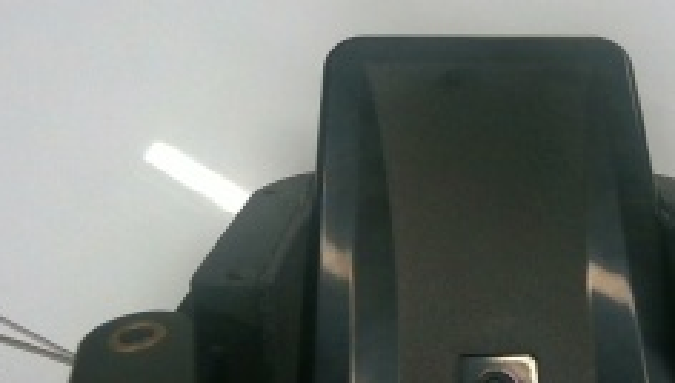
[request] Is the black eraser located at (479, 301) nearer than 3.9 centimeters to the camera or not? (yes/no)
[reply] no
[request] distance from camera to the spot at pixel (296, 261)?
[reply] Roughly 8.2 centimeters from the viewpoint.
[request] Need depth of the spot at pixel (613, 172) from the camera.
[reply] It's roughly 8.4 centimeters from the lens.
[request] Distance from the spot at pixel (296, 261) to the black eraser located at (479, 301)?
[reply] The distance is about 2.4 centimeters.
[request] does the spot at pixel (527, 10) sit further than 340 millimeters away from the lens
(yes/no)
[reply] no
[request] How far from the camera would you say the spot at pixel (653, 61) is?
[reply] The spot at pixel (653, 61) sits about 15.1 centimeters away.
